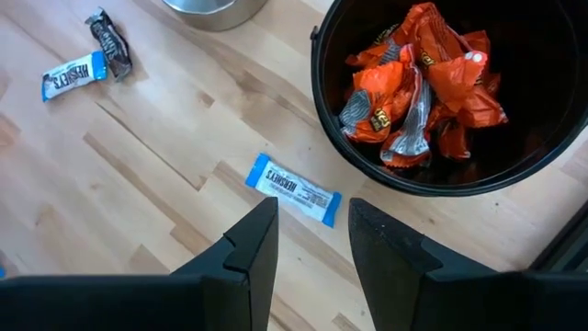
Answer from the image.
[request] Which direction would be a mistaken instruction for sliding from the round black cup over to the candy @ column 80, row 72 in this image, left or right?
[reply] right
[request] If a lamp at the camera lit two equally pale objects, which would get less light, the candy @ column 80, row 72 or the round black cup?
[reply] the candy
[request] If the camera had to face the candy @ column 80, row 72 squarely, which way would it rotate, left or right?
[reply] left
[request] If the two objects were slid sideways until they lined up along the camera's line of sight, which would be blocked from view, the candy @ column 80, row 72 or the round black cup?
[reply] the candy
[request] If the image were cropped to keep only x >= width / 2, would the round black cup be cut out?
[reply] no
